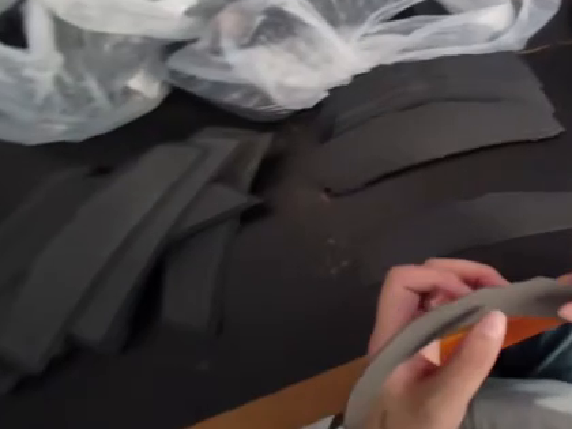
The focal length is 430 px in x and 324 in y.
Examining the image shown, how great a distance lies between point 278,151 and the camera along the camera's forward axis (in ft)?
1.347

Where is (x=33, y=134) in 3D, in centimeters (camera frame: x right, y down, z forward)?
(-19.6, -9.4, 45.6)

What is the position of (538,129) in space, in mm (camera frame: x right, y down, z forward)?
(208, -91, 323)

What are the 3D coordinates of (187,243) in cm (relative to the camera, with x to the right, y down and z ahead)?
(-6.5, 2.5, 38.1)

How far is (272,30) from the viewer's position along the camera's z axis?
0.319 m

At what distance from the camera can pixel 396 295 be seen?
22.3 centimetres

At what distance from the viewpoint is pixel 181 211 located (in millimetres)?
377

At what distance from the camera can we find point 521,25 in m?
0.331

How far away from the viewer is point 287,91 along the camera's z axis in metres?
0.351

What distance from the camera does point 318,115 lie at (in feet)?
1.315

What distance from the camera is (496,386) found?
35.7 cm

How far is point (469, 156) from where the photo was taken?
1.120 ft
